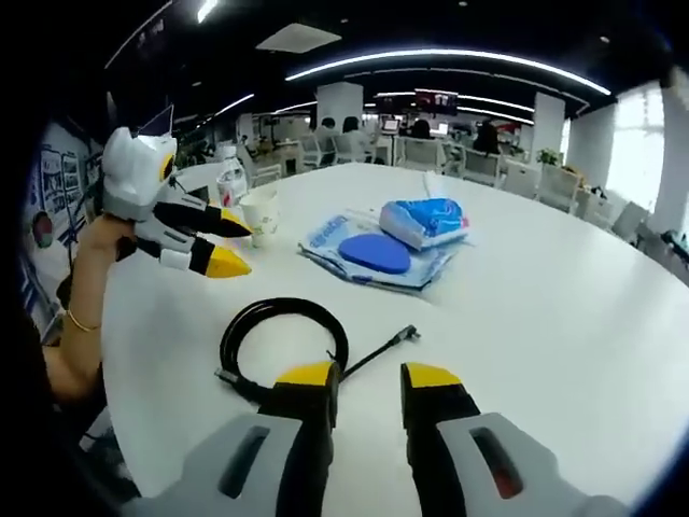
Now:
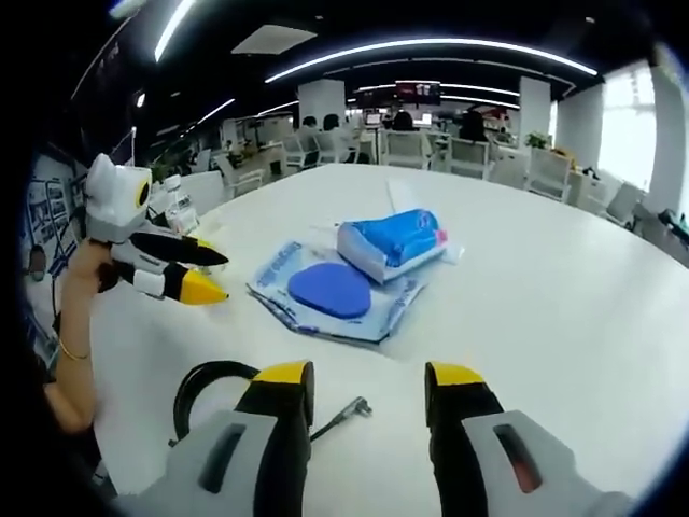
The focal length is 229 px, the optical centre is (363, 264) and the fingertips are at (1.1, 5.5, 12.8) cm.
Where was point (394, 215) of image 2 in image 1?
[429, 199]
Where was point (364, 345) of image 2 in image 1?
[408, 292]
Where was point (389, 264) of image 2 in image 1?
[427, 234]
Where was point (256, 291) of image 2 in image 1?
[309, 250]
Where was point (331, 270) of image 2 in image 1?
[375, 239]
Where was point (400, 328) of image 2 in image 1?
[435, 283]
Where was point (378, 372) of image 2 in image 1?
[421, 311]
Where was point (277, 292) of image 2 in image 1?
[328, 252]
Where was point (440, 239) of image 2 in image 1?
[464, 224]
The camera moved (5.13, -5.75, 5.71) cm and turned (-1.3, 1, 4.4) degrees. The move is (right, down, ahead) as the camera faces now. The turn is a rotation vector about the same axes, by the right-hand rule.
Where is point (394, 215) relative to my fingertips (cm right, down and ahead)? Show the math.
In image 1: (429, 199)
Lens distortion: too large to triangulate
Depth: about 29.8 cm
Right of the camera = (x - centre x) * depth / focal length = (394 - 363) * 29.8 / 229 = 4.0 cm
Down from the camera = (y - centre y) * depth / focal length = (215 - 264) * 29.8 / 229 = -6.4 cm
From the fingertips = (right, down, depth) - fingertips = (4.0, -6.4, 29.8) - (1.1, 5.5, 12.8) = (2.9, -11.9, 17.0) cm
Between the fingers? no
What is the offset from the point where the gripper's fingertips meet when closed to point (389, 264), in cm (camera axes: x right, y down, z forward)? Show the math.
In image 1: (427, 234)
Lens distortion: small
Without the rotation = (427, 234) rotated by (1.3, -1, -4.4) degrees = (420, 224)
Parallax in y = 224 - 264 = -40 px
Pixels from centre = 224 - 264 = -40 px
Depth = (focal length * move down - pixels from centre * move ahead) / parallax = (229 * (-5.75) - (-40) * 5.71) / (-40) = (-1316.75 - (-228.4)) / (-40) = -1088.35 / (-40) = 27.2 cm
Right of the camera = (x - centre x) * depth / focal length = (389 - 363) * 27.2 / 229 = 3.1 cm
Down from the camera = (y - centre y) * depth / focal length = (264 - 264) * 27.2 / 229 = 0.0 cm
From the fingertips = (right, down, depth) - fingertips = (3.1, 0.0, 27.2) - (1.1, 5.5, 12.8) = (2.0, -5.5, 14.4) cm
Between the fingers? no
